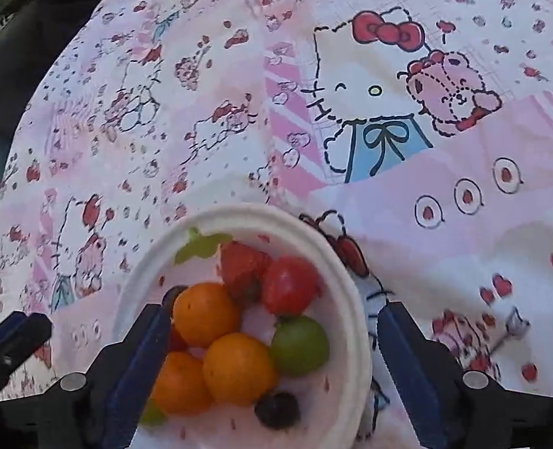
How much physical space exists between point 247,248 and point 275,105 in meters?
0.103

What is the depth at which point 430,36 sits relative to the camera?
0.192 meters

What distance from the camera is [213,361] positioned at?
0.188m

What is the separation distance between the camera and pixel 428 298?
160 mm

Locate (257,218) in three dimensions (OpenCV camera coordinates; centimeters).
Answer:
(-1.2, -0.3, 22.2)

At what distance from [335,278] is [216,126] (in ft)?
0.547

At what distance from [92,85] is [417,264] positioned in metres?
0.490

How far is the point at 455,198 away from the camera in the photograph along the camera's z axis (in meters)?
0.160

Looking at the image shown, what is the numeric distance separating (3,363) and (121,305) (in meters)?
0.119

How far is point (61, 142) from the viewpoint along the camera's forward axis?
0.417 metres

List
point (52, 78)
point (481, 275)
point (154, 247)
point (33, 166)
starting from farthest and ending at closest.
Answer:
point (52, 78) > point (33, 166) > point (154, 247) > point (481, 275)

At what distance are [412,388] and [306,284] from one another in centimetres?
11.0

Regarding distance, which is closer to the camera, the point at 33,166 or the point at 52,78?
the point at 33,166

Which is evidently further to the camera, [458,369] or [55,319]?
[55,319]

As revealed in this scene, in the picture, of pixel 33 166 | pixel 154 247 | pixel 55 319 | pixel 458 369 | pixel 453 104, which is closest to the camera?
pixel 458 369

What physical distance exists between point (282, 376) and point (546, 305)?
146 millimetres

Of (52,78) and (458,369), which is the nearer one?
(458,369)

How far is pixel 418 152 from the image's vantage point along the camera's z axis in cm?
17.8

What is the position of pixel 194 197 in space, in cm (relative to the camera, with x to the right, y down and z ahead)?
(-6.0, -2.0, 26.0)

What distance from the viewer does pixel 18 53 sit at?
0.563 m

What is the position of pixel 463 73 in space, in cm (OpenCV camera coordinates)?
(10.5, -8.4, 17.3)

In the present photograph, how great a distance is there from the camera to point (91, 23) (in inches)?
20.86

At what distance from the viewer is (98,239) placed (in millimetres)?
310
